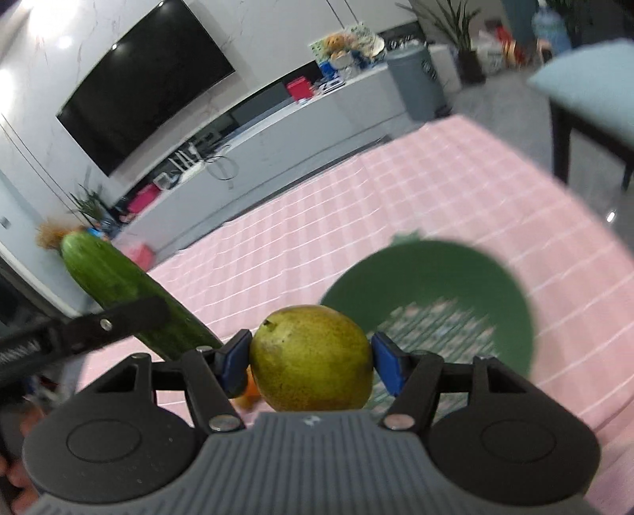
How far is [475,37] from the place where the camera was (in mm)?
1324

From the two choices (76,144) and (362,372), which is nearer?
(362,372)

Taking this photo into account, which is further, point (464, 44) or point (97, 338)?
point (464, 44)

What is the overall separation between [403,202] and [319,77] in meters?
1.630

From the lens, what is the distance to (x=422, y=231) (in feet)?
1.283

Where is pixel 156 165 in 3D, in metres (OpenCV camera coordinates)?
(-1.137, -0.736, 1.857)

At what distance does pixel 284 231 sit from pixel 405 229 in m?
0.242

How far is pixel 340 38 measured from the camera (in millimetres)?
1385

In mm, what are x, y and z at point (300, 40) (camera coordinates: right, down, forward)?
(-76, -1378, 1416)

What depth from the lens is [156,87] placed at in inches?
55.35

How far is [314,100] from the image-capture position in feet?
4.874

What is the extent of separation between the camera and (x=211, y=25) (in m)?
1.255

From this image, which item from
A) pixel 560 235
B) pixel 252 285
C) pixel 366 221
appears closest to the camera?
pixel 560 235

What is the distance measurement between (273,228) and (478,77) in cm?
180.3

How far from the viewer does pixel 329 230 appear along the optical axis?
49.7 cm

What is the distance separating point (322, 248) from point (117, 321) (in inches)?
14.75

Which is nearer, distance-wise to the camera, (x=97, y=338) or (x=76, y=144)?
(x=97, y=338)

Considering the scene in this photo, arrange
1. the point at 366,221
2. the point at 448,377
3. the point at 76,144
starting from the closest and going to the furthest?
the point at 448,377
the point at 366,221
the point at 76,144

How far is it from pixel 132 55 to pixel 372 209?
1852 mm

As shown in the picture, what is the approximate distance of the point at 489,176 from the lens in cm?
38.8

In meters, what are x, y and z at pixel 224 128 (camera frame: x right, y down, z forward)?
(-0.597, -0.931, 1.788)

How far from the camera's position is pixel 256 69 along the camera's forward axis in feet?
4.982

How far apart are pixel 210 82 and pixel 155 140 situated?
58.7 centimetres
